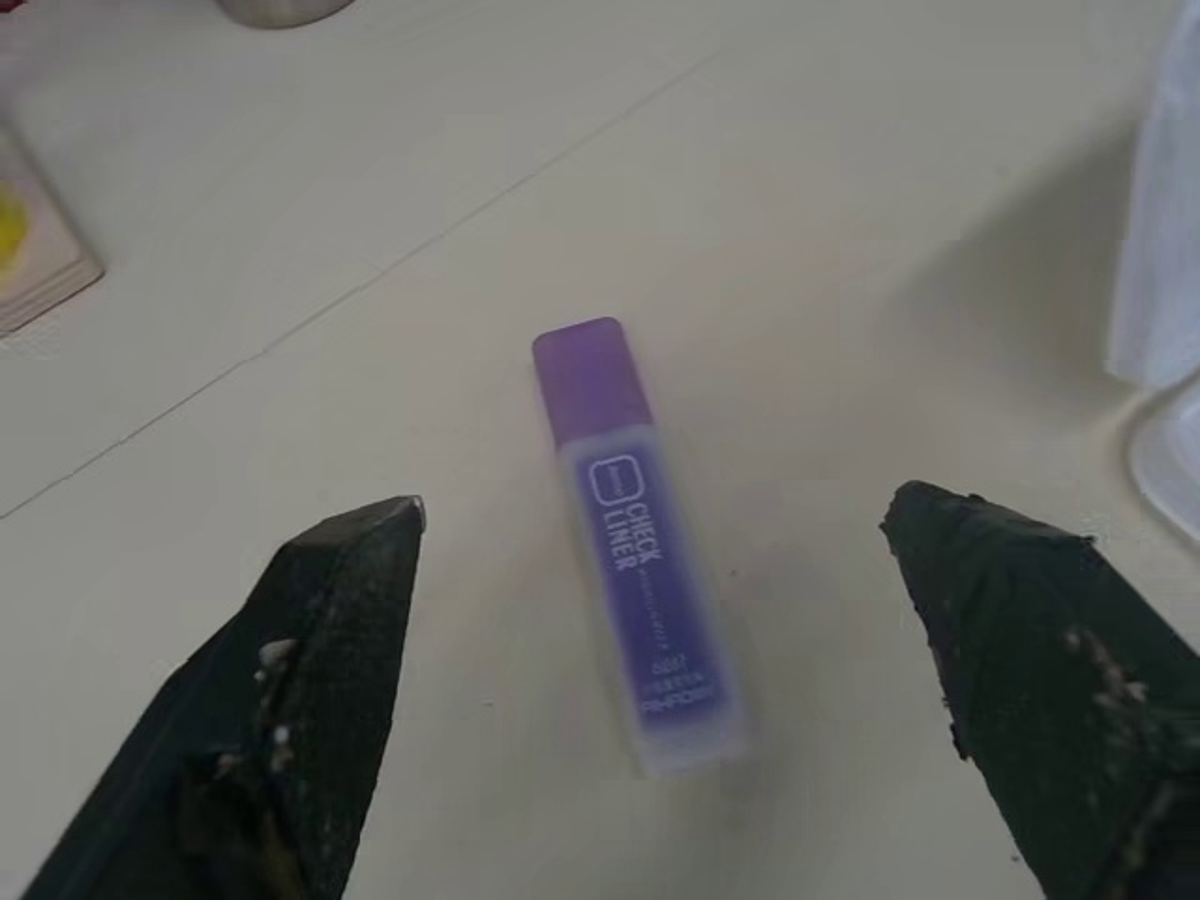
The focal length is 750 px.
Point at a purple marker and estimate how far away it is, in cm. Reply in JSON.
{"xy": [681, 692], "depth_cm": 15.9}
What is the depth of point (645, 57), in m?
0.281
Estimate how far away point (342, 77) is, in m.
0.292
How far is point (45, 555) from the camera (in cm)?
20.7
